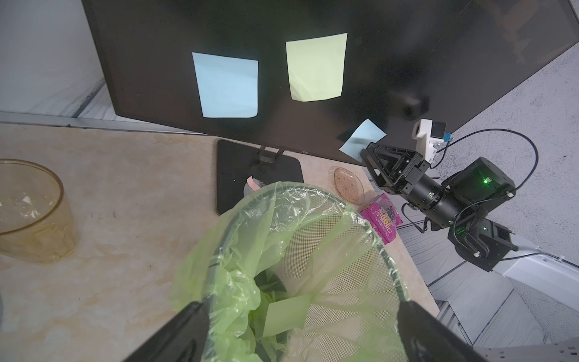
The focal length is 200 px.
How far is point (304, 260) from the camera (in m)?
0.331
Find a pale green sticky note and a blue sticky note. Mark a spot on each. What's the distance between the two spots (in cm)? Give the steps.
Pale green sticky note: pixel (314, 55), depth ≈ 25.2 cm
Blue sticky note: pixel (226, 76), depth ≈ 25.8 cm
Offset in the image plane ≈ 11.4 cm
Depth offset = 25.8 − 25.2 = 0.6 cm
Distance = √(offset in the image plane² + depth offset²) = √(11.4² + 0.6²) = 11.4 cm
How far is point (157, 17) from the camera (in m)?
0.199
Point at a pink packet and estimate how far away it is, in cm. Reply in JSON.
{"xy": [381, 213], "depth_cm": 68.3}
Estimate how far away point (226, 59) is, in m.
0.242
